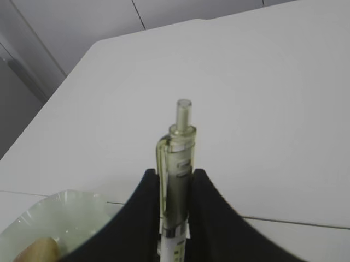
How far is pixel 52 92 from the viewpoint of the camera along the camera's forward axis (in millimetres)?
1420

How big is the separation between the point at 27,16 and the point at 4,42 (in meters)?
0.291

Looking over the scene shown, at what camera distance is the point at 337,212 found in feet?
1.043

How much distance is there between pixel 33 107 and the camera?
52.77 inches

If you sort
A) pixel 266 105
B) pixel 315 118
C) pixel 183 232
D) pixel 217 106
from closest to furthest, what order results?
pixel 183 232 → pixel 315 118 → pixel 266 105 → pixel 217 106

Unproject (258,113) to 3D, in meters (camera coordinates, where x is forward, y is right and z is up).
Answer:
(0.471, 0.144, 0.013)

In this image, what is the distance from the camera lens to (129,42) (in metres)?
0.898

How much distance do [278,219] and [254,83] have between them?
0.276m

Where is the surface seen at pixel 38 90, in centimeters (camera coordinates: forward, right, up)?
(143.5, -72.8, 16.1)

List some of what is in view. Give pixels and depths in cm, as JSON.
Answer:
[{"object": "pale pen", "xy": [178, 158], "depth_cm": 10.4}]

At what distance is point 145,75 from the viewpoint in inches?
27.92

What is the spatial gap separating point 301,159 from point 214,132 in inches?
5.80

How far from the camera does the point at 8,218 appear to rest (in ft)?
1.689

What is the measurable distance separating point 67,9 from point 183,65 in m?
0.573

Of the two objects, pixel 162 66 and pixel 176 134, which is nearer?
pixel 176 134

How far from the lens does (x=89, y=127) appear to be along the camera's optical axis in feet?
2.076

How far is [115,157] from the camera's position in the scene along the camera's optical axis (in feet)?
1.720

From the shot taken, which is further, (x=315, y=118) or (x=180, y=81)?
(x=180, y=81)
